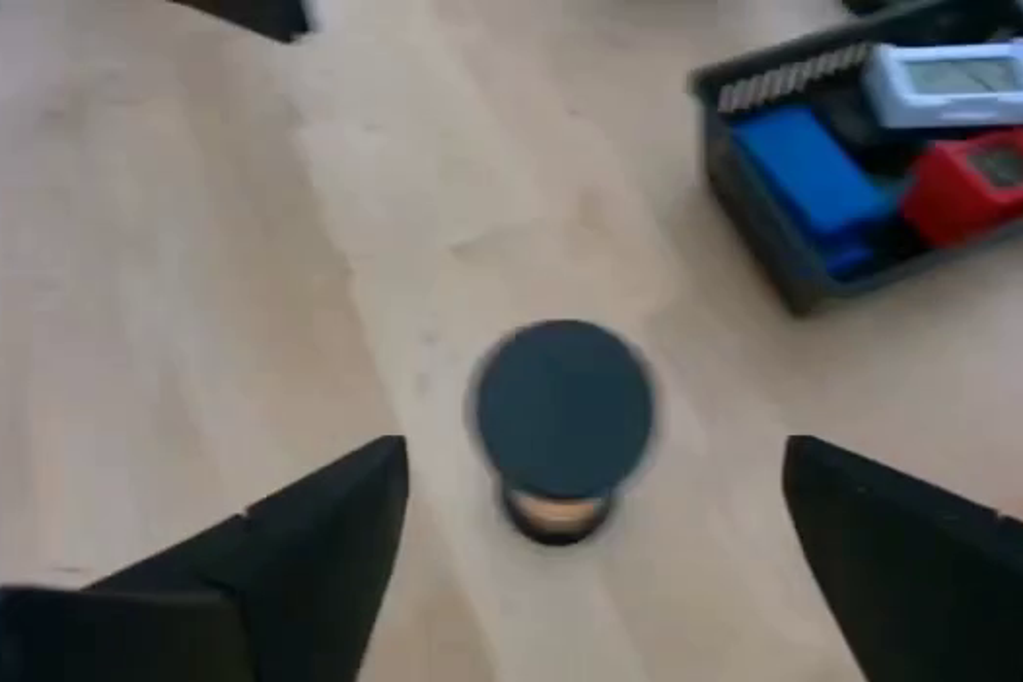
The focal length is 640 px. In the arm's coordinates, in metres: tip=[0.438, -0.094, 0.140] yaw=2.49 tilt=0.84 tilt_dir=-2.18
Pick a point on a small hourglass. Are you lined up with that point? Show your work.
Small hourglass: pixel (564, 428)
Where the gripper would land if lowered vertically: (587, 512)
Offset right in the image ≈ -0.005 m
Offset up in the image ≈ 0.019 m
Image right, in the arm's axes = (cos(yaw), sin(yaw)) = (cos(2.49), sin(2.49)) = (-0.795, 0.606)
Image up, in the arm's axes = (-sin(yaw), cos(yaw)) = (-0.606, -0.795)
Move = offset right × image right + offset up × image up = -0.005 × (-0.795, 0.606) + 0.019 × (-0.606, -0.795) = (-0.008, -0.018) m
Target = tip + move = (0.438, -0.094) + (-0.008, -0.018) = (0.430, -0.112) m
Distance to move = √((-0.008)² + (-0.018)²) = 0.01970 m
Lined up (within 0.02 m)? 0.01970 < 0.02, so yes
